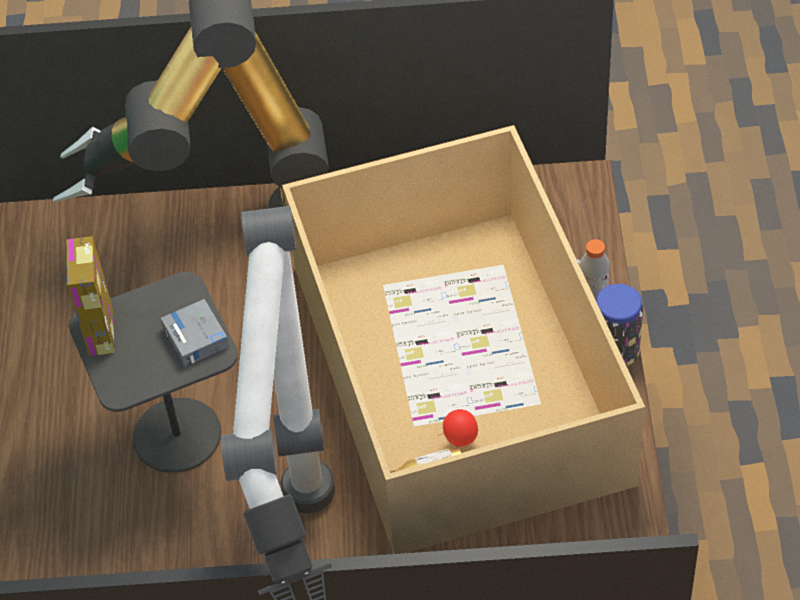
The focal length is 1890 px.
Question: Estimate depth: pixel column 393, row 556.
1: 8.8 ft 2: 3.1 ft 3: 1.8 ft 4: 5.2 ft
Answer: 1

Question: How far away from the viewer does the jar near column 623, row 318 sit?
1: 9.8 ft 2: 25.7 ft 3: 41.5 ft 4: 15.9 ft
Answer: 1

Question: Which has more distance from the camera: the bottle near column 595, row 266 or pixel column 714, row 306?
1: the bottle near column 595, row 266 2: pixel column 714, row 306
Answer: 2

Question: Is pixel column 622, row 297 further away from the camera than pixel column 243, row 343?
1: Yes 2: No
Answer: 1

